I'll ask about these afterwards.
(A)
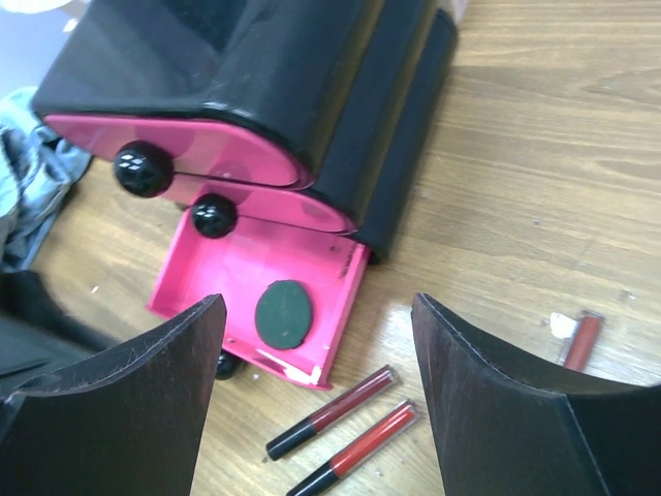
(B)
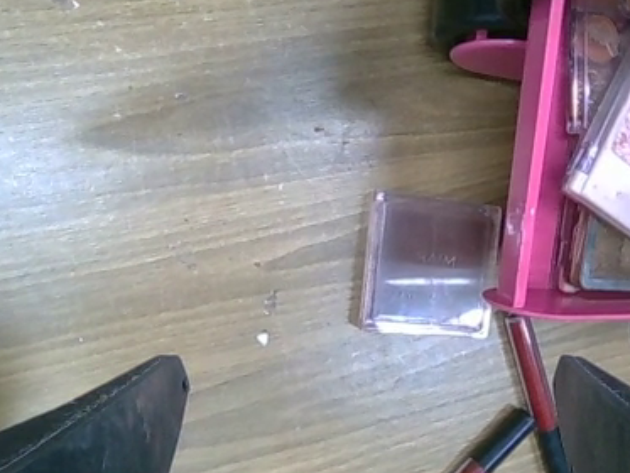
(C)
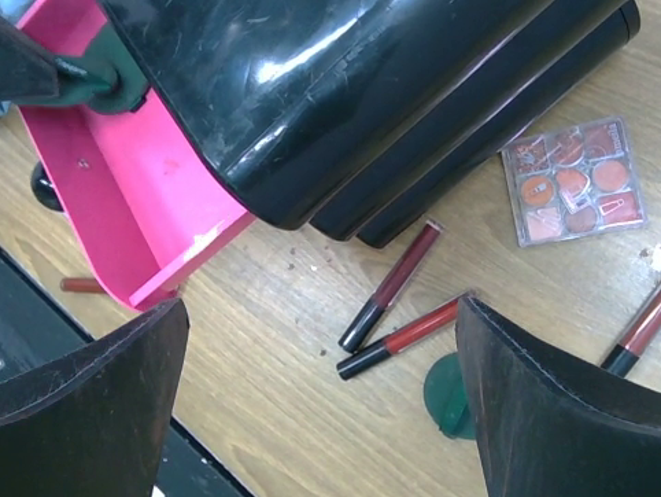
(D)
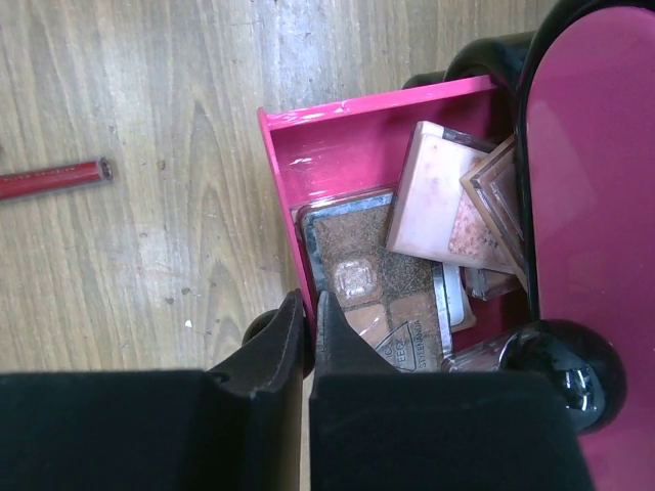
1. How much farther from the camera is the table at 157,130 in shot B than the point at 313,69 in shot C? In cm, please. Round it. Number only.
11
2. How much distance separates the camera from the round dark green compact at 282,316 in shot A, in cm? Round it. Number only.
30
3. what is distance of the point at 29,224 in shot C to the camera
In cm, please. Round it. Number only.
51
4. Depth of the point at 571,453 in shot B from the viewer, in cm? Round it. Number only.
13
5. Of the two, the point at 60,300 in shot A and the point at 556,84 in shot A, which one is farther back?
point at 60,300 in shot A
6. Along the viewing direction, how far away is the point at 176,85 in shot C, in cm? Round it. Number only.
21
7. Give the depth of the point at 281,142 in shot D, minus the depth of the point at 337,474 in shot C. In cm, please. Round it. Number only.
-22
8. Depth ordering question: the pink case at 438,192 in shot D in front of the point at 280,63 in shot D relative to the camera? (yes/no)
yes
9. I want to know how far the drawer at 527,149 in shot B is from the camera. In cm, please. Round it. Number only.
24
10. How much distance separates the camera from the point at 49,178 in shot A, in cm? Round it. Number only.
48
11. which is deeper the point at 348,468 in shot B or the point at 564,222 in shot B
point at 348,468 in shot B
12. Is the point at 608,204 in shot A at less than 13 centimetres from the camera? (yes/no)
no
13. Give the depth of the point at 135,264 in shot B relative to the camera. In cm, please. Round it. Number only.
30
